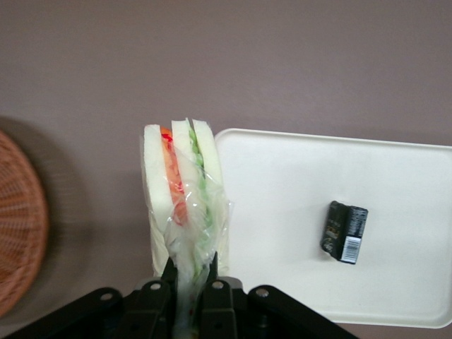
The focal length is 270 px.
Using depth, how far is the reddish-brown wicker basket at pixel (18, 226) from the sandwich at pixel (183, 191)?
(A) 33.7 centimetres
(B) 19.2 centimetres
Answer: A
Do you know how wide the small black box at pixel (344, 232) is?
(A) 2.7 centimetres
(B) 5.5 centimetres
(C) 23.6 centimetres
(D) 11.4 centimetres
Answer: B
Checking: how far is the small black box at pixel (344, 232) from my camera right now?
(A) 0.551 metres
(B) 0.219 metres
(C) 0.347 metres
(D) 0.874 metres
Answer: C
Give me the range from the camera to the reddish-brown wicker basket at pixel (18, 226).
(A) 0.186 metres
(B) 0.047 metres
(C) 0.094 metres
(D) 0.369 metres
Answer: D
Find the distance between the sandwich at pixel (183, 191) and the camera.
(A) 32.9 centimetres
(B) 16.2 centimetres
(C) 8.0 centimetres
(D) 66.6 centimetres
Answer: B
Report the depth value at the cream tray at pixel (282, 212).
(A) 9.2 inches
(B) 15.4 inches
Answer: B
